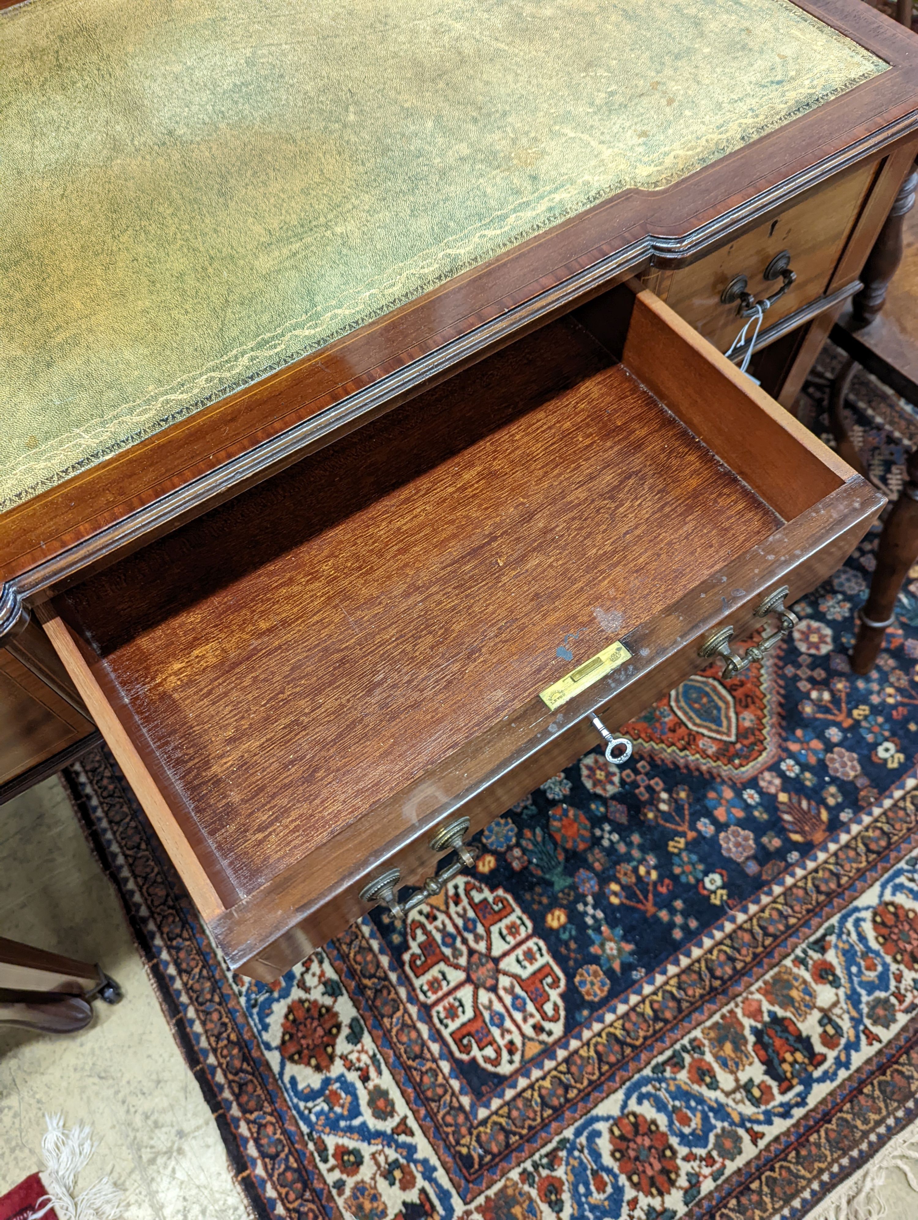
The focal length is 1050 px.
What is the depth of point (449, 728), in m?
0.743
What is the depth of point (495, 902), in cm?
110.9
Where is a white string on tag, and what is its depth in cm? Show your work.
Pixel: (752, 340)
Opposite edges: (740, 371), (760, 302)
Span in pixels = √((760 - 740)² + (371 - 302)²) = 72 px
Actual span ≈ 6.2 cm
Distance = focal length · actual span / span in pixels = 1050 · 6.2 / 72 = 90.4 cm
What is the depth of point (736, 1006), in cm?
104.5
